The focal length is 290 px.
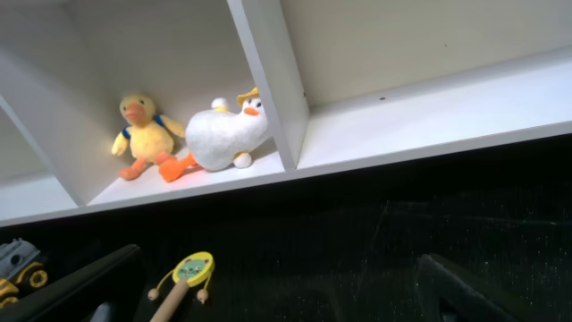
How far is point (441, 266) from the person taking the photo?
88 mm

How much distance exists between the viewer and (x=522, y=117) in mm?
277

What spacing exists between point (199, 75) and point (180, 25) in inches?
2.91

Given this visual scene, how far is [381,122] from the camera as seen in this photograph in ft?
1.186

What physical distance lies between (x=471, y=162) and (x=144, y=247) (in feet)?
1.582

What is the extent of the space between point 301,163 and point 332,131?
0.076 metres

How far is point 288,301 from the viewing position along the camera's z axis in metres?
0.285

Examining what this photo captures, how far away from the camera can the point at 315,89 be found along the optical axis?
473 mm

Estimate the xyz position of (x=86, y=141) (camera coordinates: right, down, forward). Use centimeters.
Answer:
(-29.2, -3.2, 42.8)

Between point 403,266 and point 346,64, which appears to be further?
point 346,64

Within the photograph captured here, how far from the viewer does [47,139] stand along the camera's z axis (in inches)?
14.94

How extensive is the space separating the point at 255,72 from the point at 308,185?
0.743ft

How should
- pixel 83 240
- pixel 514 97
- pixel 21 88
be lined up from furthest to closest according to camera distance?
pixel 83 240
pixel 21 88
pixel 514 97

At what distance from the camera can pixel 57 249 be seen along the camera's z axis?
528 mm

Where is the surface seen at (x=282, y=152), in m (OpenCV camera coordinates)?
(-0.002, -0.012, 0.312)

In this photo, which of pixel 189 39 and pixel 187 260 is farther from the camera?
pixel 189 39

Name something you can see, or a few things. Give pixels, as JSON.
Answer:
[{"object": "white shelf", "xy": [295, 98]}]

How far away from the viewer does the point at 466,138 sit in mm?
273
